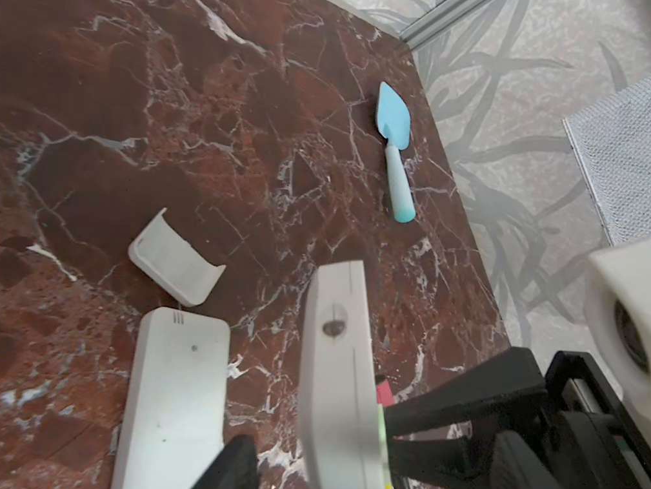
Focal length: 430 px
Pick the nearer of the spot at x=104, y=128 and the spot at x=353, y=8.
the spot at x=104, y=128
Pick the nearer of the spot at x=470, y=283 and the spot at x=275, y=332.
the spot at x=275, y=332
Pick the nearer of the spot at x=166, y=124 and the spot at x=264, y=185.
the spot at x=166, y=124
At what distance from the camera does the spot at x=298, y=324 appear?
approx. 36.7 centimetres
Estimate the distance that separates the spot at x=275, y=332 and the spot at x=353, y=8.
approx. 50.3 centimetres
